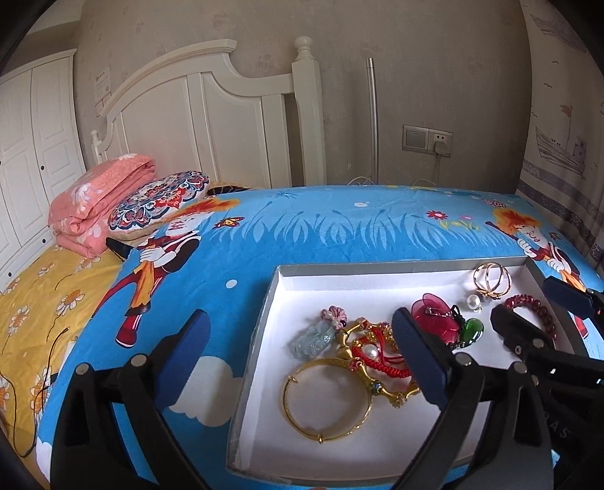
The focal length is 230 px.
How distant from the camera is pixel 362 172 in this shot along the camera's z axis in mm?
753

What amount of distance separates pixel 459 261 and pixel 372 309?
101 millimetres

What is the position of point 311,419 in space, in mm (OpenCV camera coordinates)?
(7, 109, 119)

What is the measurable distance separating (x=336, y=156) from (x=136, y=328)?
74.7cm

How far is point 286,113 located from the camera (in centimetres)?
67.7

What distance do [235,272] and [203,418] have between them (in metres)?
0.162

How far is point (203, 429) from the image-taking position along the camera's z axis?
11.3 cm

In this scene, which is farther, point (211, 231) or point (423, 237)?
point (211, 231)

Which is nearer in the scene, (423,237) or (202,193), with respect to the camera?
(423,237)

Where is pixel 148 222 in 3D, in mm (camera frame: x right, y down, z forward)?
(-406, -68, 520)

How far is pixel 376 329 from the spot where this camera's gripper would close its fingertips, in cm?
7.0

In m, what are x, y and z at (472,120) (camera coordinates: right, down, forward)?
(0.558, -0.417, 0.517)

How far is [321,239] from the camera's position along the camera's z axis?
0.966ft

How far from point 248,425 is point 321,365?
6.8 centimetres

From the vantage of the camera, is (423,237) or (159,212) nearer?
(423,237)

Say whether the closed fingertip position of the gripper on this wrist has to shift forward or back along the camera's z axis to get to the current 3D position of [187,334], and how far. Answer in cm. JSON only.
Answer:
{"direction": "back", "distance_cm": 4.9}

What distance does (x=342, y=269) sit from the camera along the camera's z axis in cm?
20.3

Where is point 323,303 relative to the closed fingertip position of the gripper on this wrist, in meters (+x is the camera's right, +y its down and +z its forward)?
(0.019, 0.013, 0.065)

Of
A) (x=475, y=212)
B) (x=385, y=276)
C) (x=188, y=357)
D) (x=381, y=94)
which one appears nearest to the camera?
(x=188, y=357)

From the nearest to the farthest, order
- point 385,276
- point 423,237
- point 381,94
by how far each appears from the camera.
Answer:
point 385,276 → point 423,237 → point 381,94

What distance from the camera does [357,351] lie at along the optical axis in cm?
14.6

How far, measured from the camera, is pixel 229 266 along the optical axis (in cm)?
26.0

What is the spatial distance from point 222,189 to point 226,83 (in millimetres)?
399

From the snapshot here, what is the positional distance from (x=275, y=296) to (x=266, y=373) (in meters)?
0.065

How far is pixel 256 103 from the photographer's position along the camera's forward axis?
66.7 cm

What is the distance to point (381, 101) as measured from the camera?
0.598 m

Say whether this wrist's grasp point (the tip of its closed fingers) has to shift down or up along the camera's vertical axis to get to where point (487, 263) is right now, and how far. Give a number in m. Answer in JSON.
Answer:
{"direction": "up", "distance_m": 0.020}
